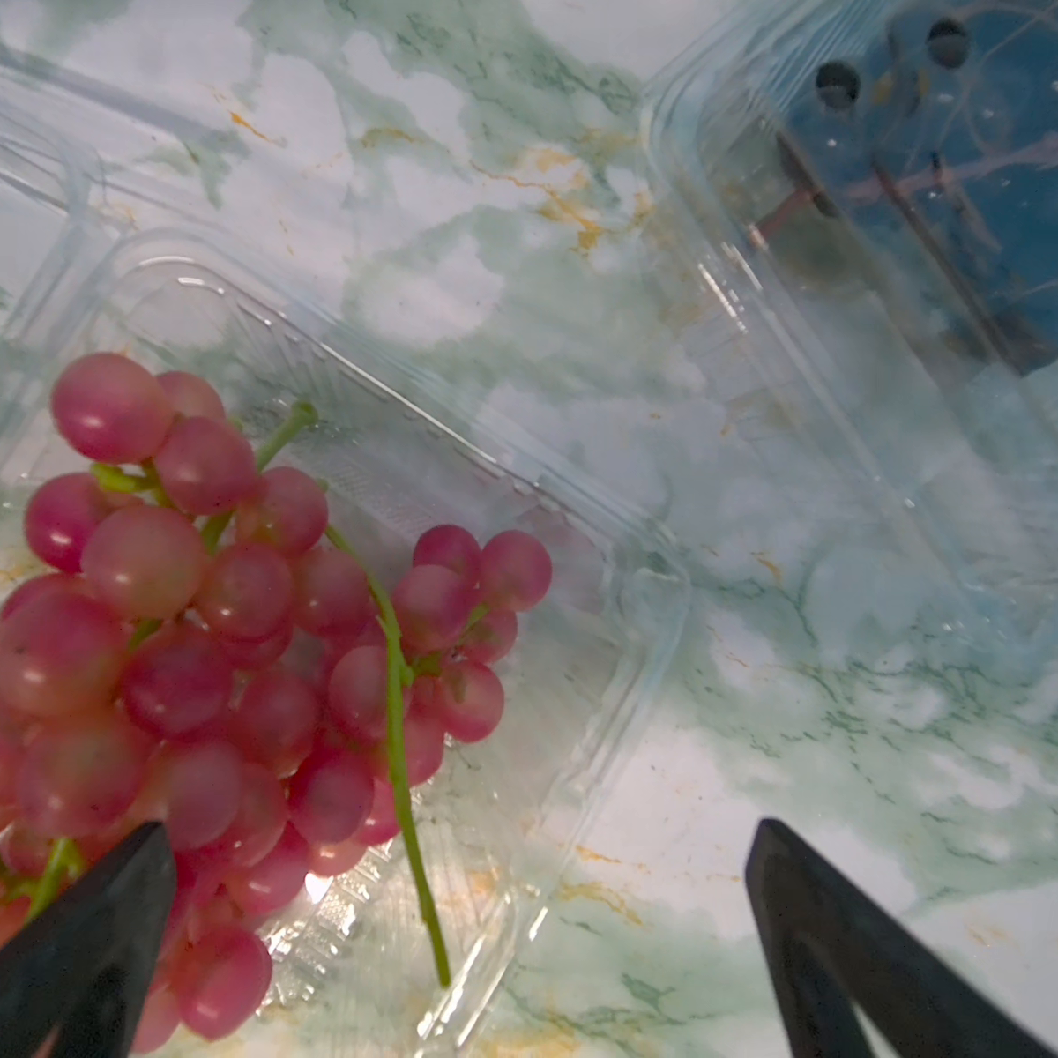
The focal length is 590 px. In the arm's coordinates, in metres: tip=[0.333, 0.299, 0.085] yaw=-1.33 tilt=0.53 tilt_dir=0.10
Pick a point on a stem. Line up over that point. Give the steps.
Stem: at (391, 622)
Spot straight below the gripper: (433, 769)
Offset right in the picture ≈ -0.010 m
Offset up in the picture ≈ 0.032 m
Picture right, in the arm's axes = (cos(yaw), sin(yaw)) = (cos(-1.33), sin(-1.33)) = (0.238, -0.971)
Picture up, in the arm's axes = (-sin(yaw), cos(yaw)) = (0.971, 0.238)
Move = offset right · picture right + offset up · picture up = -0.010 · (0.238, -0.971) + 0.032 · (0.971, 0.238) = (0.029, 0.017) m
Target = tip + move = (0.333, 0.299) + (0.029, 0.017) = (0.362, 0.316) m
Distance to move = √(0.029² + 0.017²) = 0.034 m
Lined up before the move (within 0.02 m)? 0.034 ≥ 0.02, so no
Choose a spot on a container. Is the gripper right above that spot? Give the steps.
Container: at (955, 189)
Spot straight below the gripper: (433, 769)
Offset right in the picture ≈ 0.119 m
Offset up in the picture ≈ 0.125 m
Picture right, in the arm's axes = (cos(yaw), sin(yaw)) = (cos(-1.33), sin(-1.33)) = (0.238, -0.971)
Picture up, in the arm's axes = (-sin(yaw), cos(yaw)) = (0.971, 0.238)
Move = offset right · picture right + offset up · picture up = 0.119 · (0.238, -0.971) + 0.125 · (0.971, 0.238) = (0.150, -0.086) m
Target = tip + move = (0.333, 0.299) + (0.150, -0.086) = (0.483, 0.213) m
Distance to move = √(0.150² + (-0.086)²) = 0.173 m
Lined up (within 0.02 m)? 0.173 ≥ 0.02, so no
